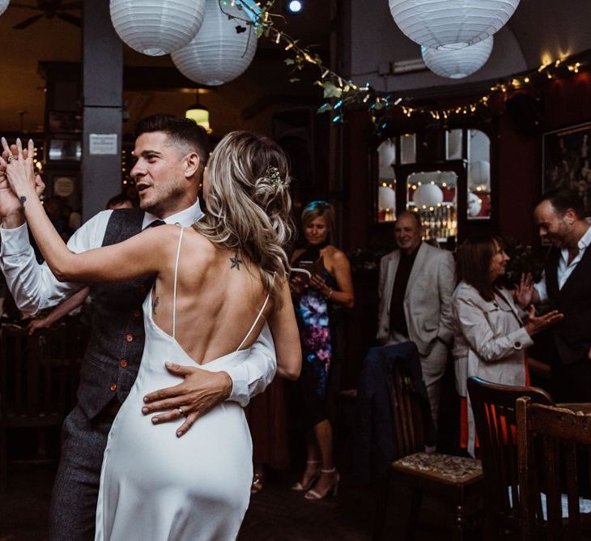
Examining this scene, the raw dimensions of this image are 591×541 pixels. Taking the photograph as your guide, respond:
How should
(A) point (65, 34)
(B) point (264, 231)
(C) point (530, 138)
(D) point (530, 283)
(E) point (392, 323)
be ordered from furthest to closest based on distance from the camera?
(A) point (65, 34)
(C) point (530, 138)
(E) point (392, 323)
(D) point (530, 283)
(B) point (264, 231)

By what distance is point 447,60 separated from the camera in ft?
15.4

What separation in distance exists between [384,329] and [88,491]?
3.45 m

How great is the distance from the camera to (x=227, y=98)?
11.9 meters

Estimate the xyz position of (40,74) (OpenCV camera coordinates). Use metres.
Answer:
(-3.80, -2.93, 10.88)

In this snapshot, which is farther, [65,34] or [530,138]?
[65,34]

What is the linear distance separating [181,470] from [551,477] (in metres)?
1.01

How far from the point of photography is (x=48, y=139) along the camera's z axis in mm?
10891

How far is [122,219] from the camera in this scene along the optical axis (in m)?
1.93

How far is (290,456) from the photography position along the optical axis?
4867 millimetres

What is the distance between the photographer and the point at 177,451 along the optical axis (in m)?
1.55

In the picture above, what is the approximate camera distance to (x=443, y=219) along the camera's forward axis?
8.73 m

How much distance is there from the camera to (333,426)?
17.2ft

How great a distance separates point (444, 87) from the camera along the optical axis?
784 cm

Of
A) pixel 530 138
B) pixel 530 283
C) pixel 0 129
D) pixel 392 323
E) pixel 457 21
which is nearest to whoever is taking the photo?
pixel 457 21

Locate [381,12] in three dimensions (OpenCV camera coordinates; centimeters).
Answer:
(96, -286, 809)

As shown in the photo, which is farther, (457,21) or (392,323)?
(392,323)

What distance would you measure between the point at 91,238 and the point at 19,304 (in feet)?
0.84

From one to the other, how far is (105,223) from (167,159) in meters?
0.25

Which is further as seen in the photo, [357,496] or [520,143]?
[520,143]

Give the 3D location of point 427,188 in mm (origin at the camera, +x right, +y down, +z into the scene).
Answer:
(1566, -972, 8625)

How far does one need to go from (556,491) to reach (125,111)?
14.3ft

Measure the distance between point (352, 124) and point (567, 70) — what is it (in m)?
2.56
